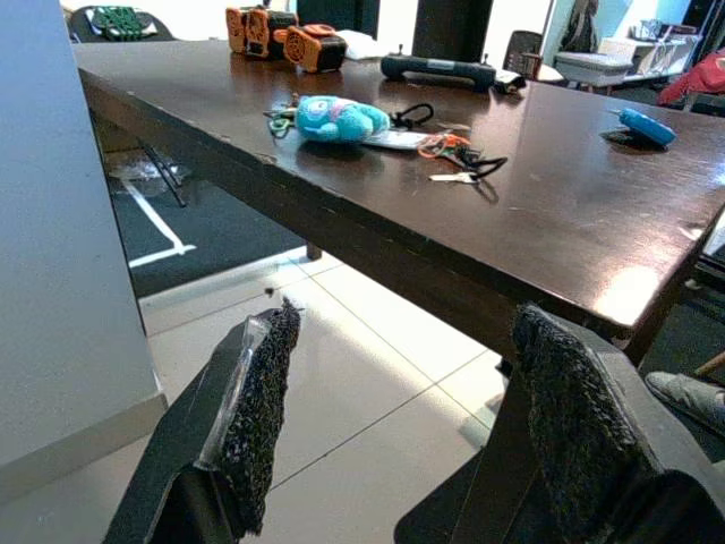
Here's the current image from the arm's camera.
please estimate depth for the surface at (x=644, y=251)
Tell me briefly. I'd say 28.4 centimetres.
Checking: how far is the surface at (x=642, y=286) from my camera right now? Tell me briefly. It's 24.7 centimetres away.
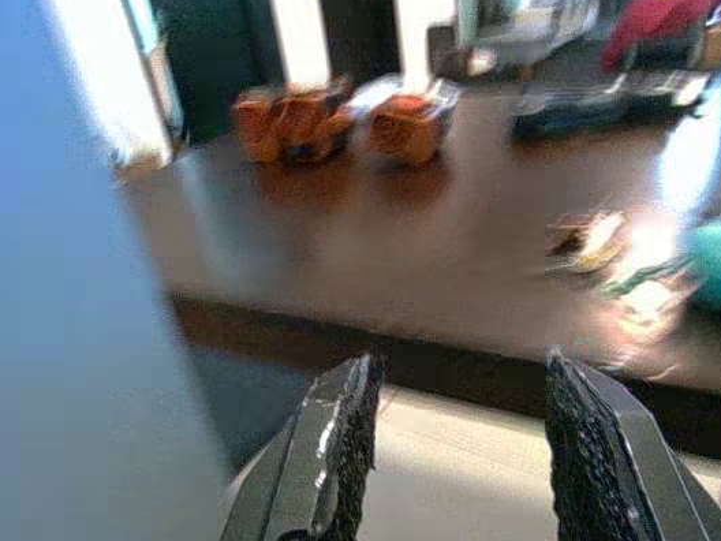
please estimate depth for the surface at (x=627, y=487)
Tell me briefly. I'd say 7.3 centimetres.
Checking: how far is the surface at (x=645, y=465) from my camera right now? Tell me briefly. It's 7.5 centimetres away.
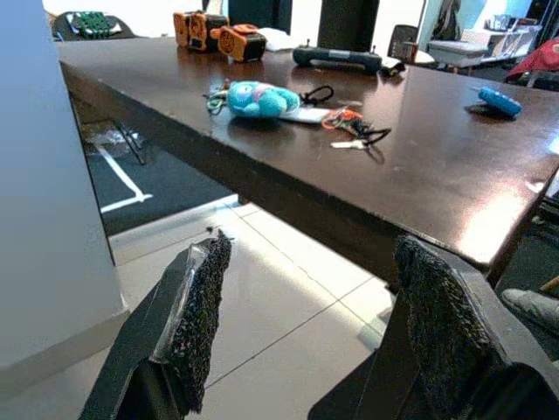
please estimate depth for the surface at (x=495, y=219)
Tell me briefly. I'd say 24.8 centimetres.
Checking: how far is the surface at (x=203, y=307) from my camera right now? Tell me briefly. It's 8.3 centimetres away.
